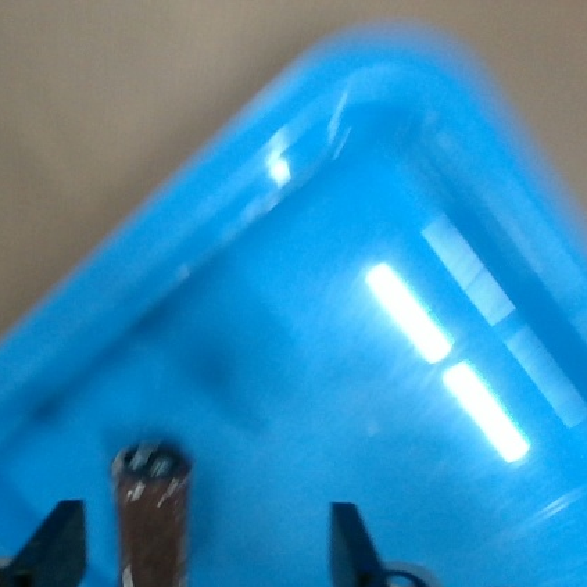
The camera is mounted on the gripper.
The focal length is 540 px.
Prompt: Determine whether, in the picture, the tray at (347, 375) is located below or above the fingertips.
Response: Above

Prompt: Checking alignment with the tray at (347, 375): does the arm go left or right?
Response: right

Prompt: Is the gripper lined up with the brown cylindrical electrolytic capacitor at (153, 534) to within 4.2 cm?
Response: Yes

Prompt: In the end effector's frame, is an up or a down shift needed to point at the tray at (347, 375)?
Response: up

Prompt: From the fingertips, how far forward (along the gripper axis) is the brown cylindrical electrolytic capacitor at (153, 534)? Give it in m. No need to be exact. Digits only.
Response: 0.02

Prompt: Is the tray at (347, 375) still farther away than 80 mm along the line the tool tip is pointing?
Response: No

